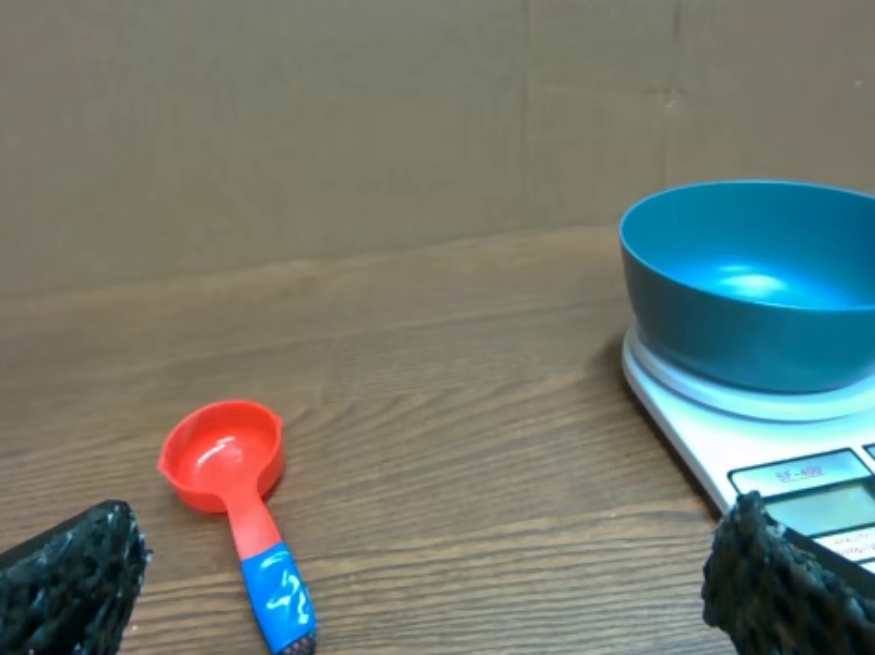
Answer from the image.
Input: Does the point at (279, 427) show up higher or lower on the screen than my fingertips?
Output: Higher
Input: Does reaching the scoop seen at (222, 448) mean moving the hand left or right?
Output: left
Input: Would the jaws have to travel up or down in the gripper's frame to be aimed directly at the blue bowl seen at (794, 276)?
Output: down
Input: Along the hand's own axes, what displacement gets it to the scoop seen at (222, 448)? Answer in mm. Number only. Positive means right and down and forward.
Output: [-124, 145, 208]
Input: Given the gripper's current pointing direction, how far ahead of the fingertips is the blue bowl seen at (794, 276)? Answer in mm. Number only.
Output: 293
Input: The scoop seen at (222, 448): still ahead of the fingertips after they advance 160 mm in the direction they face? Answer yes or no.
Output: Yes
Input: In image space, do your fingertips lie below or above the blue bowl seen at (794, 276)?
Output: Below
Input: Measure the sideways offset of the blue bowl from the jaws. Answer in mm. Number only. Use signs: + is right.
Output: 233
